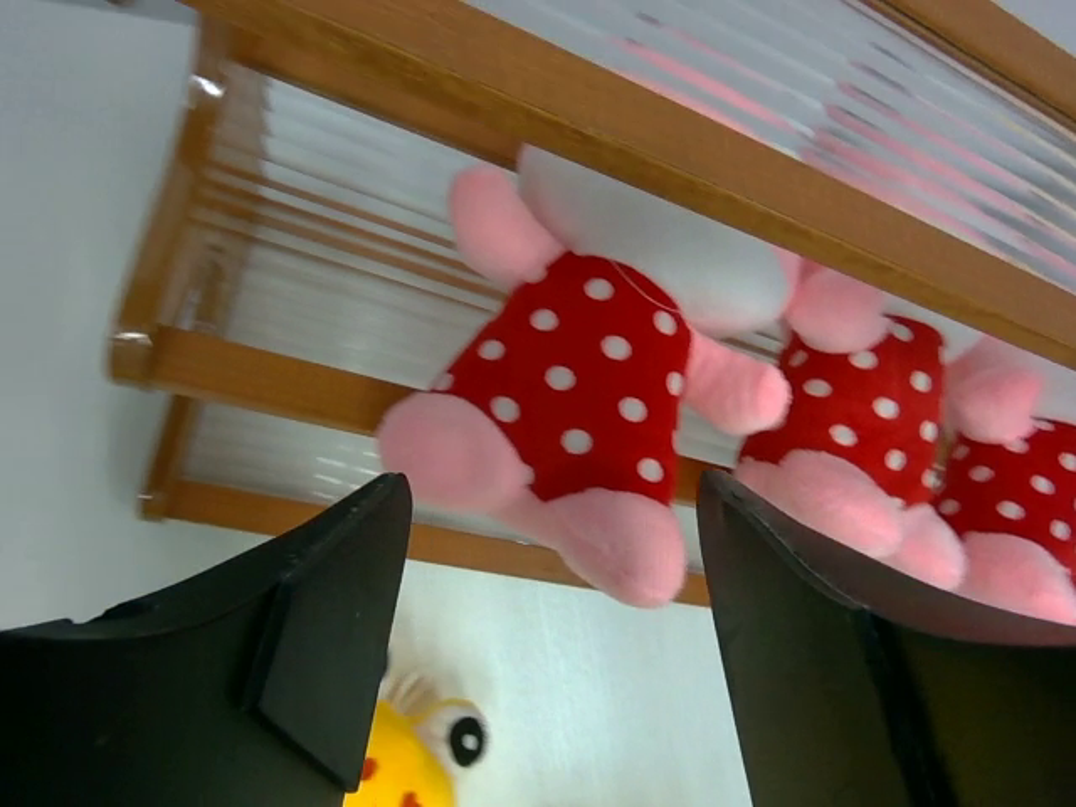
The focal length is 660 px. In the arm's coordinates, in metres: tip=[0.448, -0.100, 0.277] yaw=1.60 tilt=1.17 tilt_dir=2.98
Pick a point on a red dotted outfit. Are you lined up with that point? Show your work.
Red dotted outfit: at (577, 369)
Going straight down, the gripper lands at: (479, 511)
Gap right in the picture: about 0.025 m
Gap up in the picture: about 0.043 m
Picture right, in the arm's axes = (cos(yaw), sin(yaw)) = (cos(1.60), sin(1.60)) = (-0.029, 1.000)
Picture up, in the arm's axes = (-sin(yaw), cos(yaw)) = (-1.000, -0.029)
Move = gap right * picture right + gap up * picture up = 0.025 * (-0.029, 1.000) + 0.043 * (-1.000, -0.029) = (-0.044, 0.024) m
New position = tip + move = (0.448, -0.100) + (-0.044, 0.024) = (0.404, -0.076) m
Length of the move = sqrt((-0.044)^2 + 0.024^2) = 0.050 m
Lined up (within 0.02 m)? 0.050 >= 0.02, so no
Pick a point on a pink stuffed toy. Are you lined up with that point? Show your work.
Pink stuffed toy: at (543, 432)
Going straight down, the gripper lands at: (479, 511)
Gap right in the picture: about 0.017 m
Gap up in the picture: about 0.024 m
Picture right, in the arm's axes = (cos(yaw), sin(yaw)) = (cos(1.60), sin(1.60)) = (-0.029, 1.000)
Picture up, in the arm's axes = (-sin(yaw), cos(yaw)) = (-1.000, -0.029)
Move = gap right * picture right + gap up * picture up = 0.017 * (-0.029, 1.000) + 0.024 * (-1.000, -0.029) = (-0.024, 0.016) m
New position = tip + move = (0.448, -0.100) + (-0.024, 0.016) = (0.424, -0.084) m
Length of the move = sqrt((-0.024)^2 + 0.016^2) = 0.029 m
Lined up (within 0.02 m)? 0.029 >= 0.02, so no
